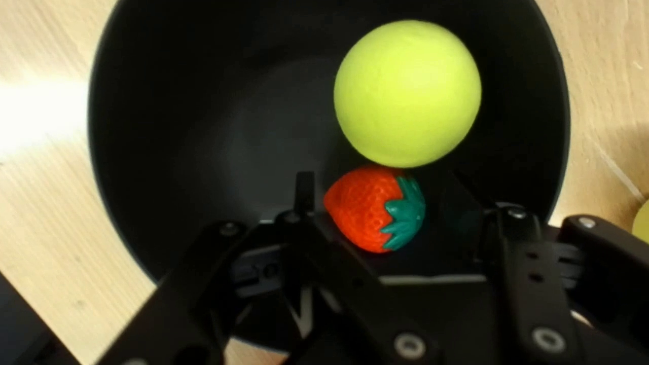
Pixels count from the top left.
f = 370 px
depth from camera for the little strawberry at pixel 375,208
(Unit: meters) 0.159 meters
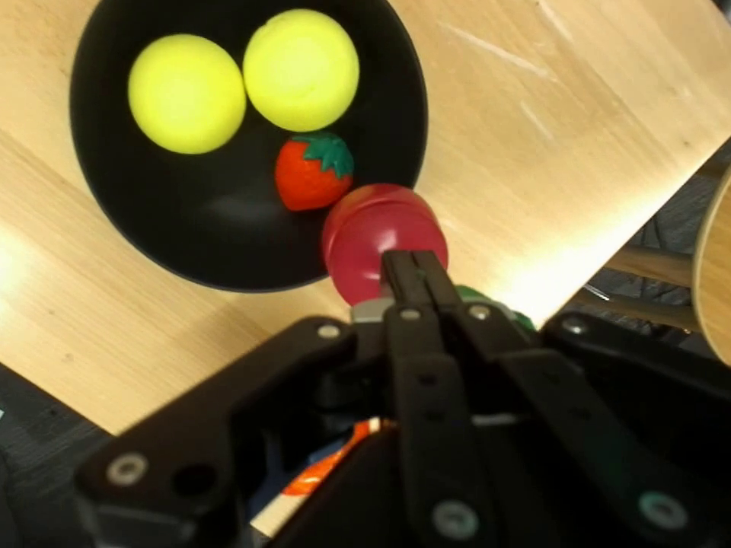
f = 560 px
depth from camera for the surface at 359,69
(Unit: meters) 0.303 meters
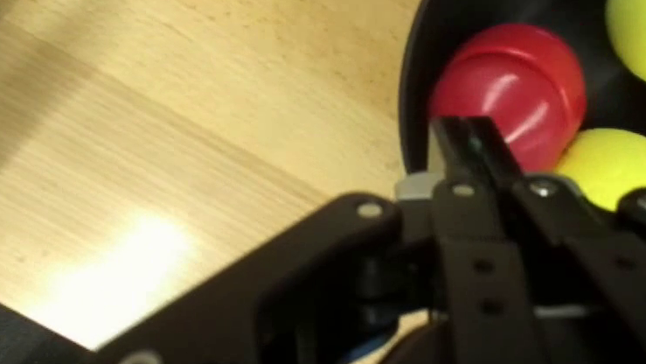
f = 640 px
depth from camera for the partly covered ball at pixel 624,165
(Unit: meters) 0.199 meters
